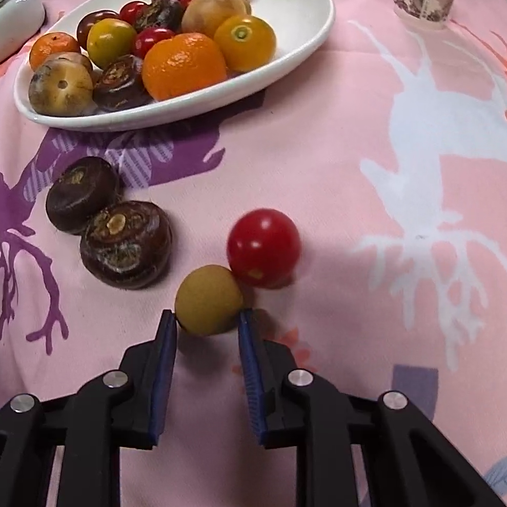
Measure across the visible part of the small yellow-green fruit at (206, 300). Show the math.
Physical span ~ 2.7 cm
Opposite edges: (192, 271), (222, 332)
Span in pixels = sqrt((222 - 192)**2 + (332 - 271)**2) = 68 px
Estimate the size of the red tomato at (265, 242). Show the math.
Physical span ~ 3.0 cm
Opposite edges: (247, 282), (280, 212)
Span in pixels = sqrt((280 - 247)**2 + (282 - 212)**2) = 77 px
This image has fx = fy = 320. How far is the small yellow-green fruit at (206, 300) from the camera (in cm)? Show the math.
Depth = focal length * physical span / span in pixels = 320 * 2.7 / 68 = 12.7 cm
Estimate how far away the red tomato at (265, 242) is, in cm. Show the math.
Depth = focal length * physical span / span in pixels = 320 * 3.0 / 77 = 12.5 cm
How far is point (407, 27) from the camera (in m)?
0.18
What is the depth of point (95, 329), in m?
0.14
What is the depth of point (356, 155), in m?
0.15
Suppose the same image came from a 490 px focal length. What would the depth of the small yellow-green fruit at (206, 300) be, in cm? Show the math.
Depth = focal length * physical span / span in pixels = 490 * 2.7 / 68 = 19.5 cm
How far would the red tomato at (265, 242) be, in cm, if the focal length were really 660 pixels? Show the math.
Depth = focal length * physical span / span in pixels = 660 * 3.0 / 77 = 25.7 cm
